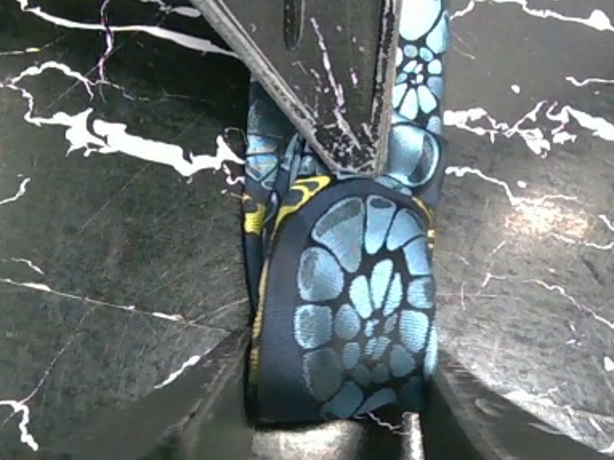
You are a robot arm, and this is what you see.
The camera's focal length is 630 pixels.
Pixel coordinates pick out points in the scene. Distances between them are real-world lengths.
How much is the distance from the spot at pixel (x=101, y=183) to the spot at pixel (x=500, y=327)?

11.1 cm

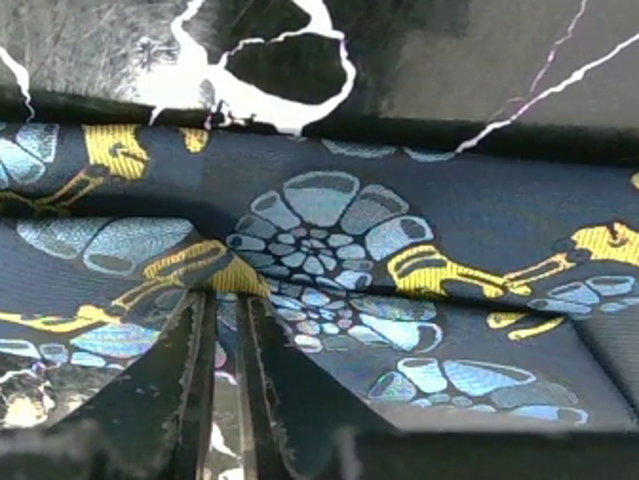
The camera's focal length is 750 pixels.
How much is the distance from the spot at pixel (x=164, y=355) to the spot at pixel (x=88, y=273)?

3.6 cm

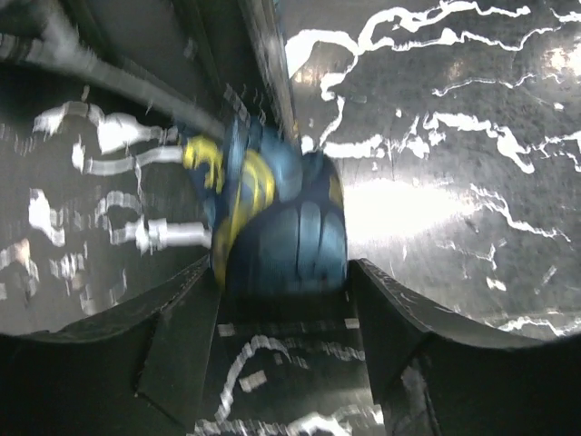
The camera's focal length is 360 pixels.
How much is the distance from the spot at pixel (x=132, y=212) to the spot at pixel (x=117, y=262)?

2.3 cm

